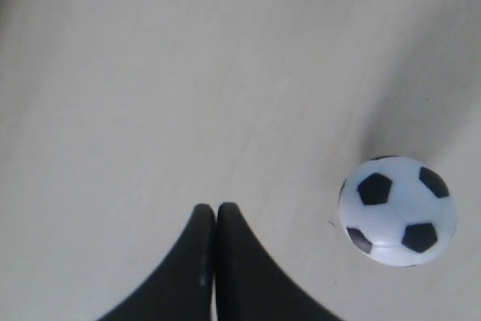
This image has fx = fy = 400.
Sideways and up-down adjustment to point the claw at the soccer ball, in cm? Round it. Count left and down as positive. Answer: (-5, -1)
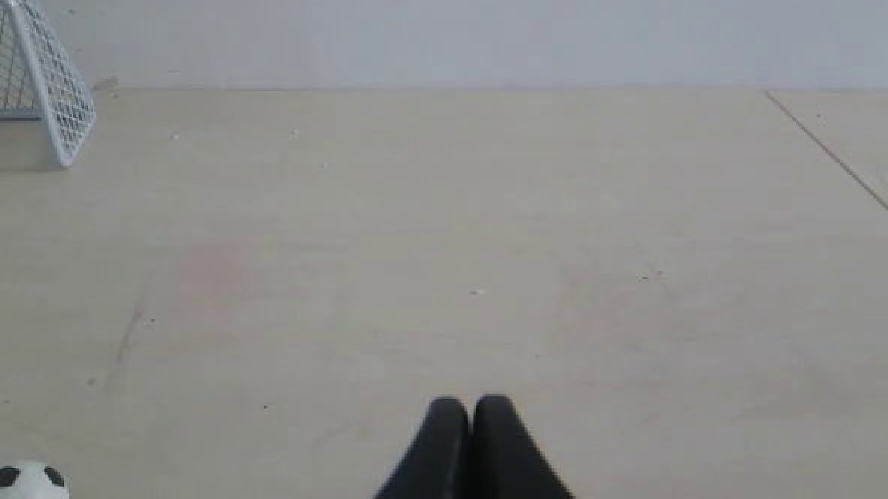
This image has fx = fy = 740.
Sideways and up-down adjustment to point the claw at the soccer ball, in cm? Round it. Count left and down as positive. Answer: (+16, +11)
